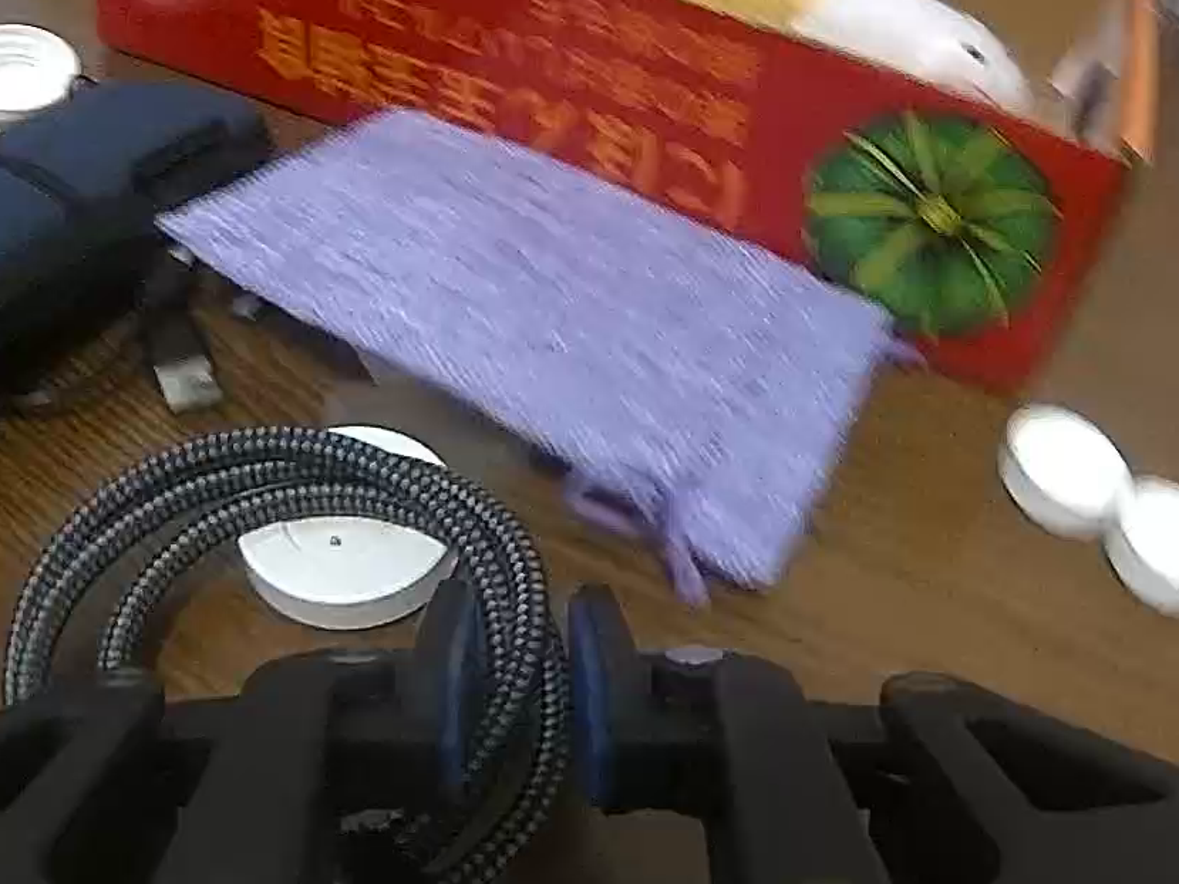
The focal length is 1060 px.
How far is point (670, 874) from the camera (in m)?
0.148
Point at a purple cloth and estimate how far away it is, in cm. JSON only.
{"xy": [690, 368], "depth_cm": 21.6}
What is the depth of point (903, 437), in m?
0.230
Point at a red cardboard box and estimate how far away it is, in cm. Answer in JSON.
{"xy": [967, 215], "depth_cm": 22.3}
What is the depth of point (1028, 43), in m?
0.394
